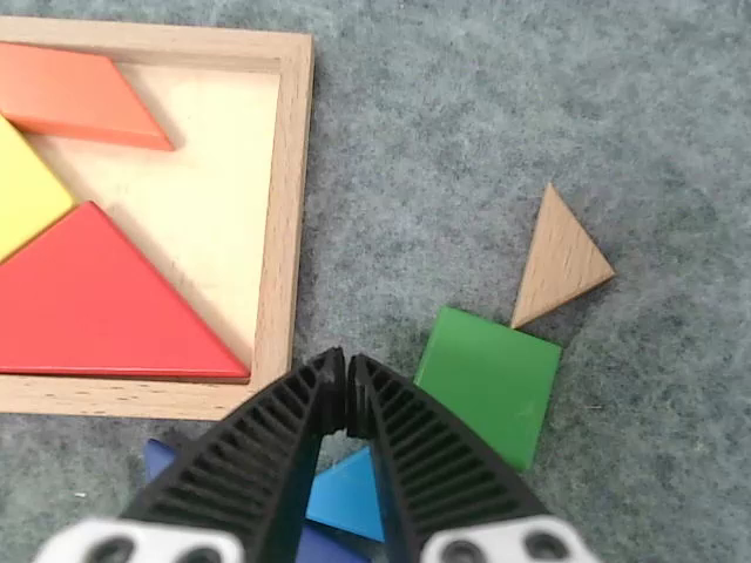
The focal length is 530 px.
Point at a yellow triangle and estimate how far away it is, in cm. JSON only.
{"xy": [24, 194], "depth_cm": 15.4}
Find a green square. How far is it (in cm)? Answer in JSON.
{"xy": [487, 380], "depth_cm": 14.6}
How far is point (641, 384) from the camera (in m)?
0.157
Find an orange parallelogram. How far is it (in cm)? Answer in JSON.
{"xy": [76, 99], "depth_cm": 16.3}
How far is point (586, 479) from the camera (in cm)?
15.1
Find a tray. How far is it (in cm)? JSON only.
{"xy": [296, 176], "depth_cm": 16.4}
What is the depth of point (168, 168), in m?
0.168
